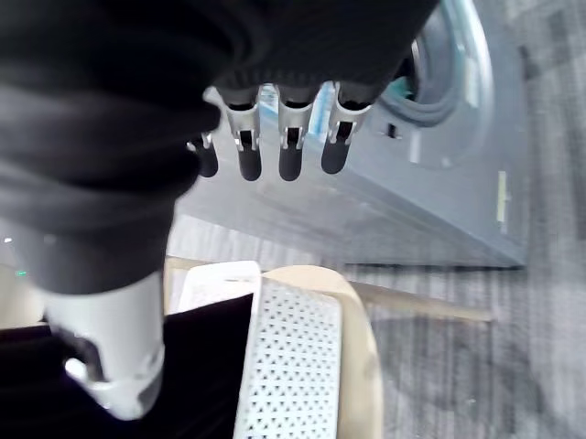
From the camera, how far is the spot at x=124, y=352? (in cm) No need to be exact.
10 centimetres from the camera.
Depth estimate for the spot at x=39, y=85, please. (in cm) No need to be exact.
4 centimetres.
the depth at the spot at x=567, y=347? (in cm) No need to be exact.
That's 64 centimetres.
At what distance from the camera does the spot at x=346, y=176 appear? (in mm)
The spot at x=346, y=176 sits about 363 millimetres away.
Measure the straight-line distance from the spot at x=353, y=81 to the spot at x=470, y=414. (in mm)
That's roughly 962 millimetres.
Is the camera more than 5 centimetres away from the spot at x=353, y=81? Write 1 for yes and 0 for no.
1
